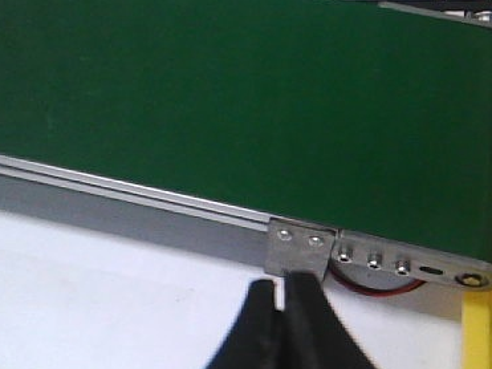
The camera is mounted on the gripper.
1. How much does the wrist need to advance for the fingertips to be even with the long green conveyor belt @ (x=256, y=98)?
9.4 inches.
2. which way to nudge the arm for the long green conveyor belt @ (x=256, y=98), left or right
Left.
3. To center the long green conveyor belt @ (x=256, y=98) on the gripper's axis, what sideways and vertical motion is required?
0.6 inches left and 1.1 inches down.
